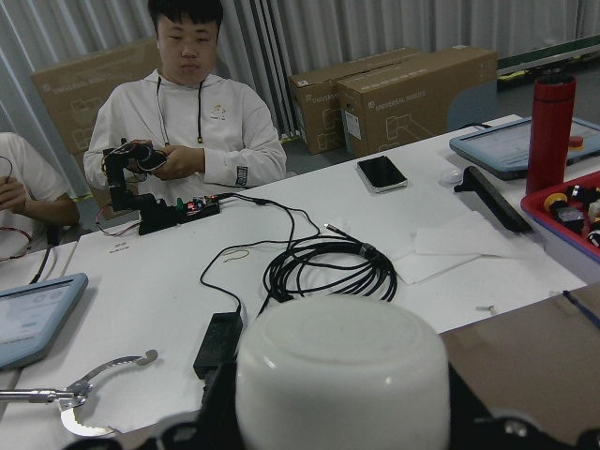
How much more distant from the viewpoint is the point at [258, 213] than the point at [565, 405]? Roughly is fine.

That's about 59 cm.

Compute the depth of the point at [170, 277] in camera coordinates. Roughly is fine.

The depth is 86 cm.

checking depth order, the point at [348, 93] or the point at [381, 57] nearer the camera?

The closer one is the point at [348, 93].

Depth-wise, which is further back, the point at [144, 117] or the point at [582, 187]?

That's the point at [144, 117].

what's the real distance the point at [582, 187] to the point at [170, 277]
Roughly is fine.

I'd say 77 cm.

